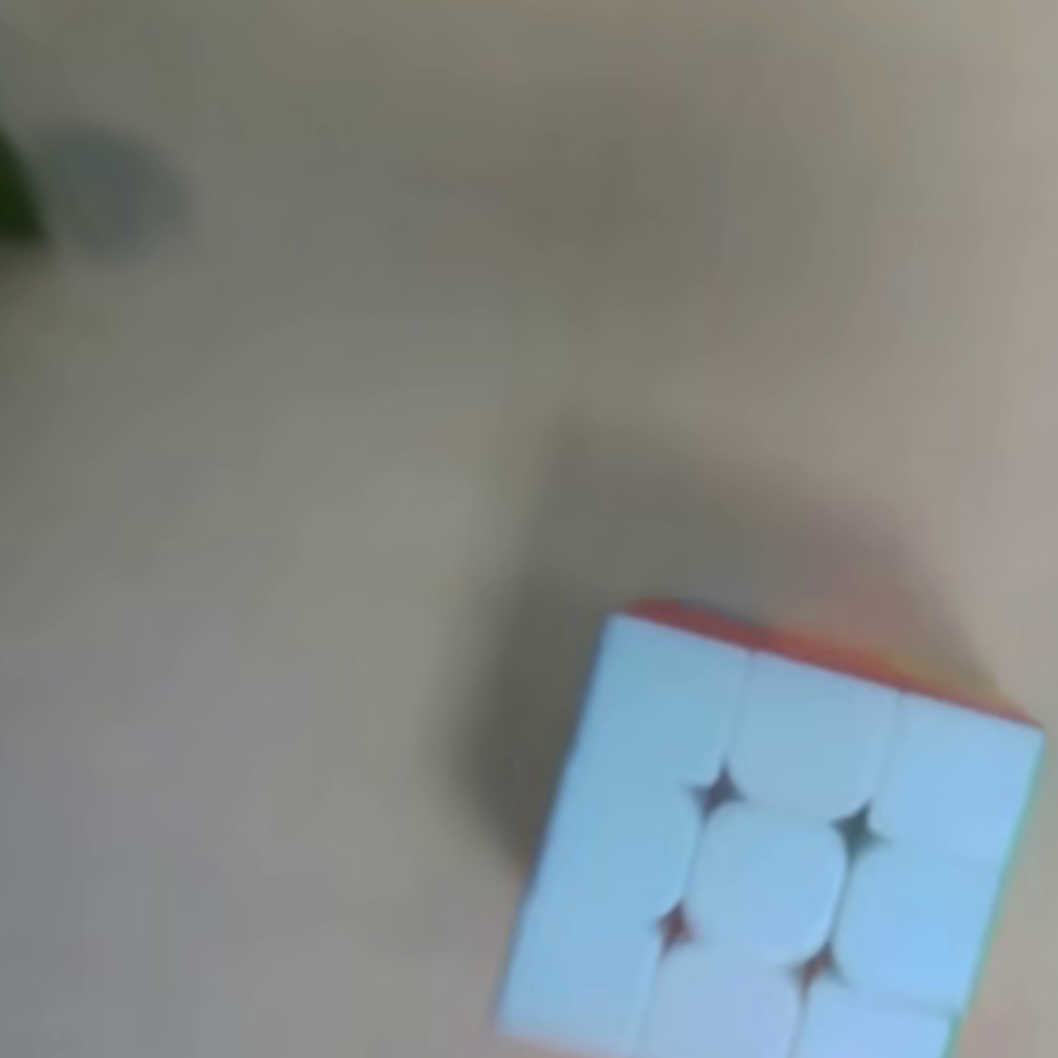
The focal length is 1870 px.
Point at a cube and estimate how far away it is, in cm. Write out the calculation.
Position in the image: (788, 818)
Edge pixels: (555, 810), (986, 934)
Size in the image = √((986 − 555)² + (934 − 810)²) = 448 px
True size ≈ 5.2 cm
Depth = focal length × true size / size in the image = 1870 × 5.2 / 448 = 21.7 cm
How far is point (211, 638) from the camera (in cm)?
27.6
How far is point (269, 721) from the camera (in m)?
0.276
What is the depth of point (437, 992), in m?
0.277
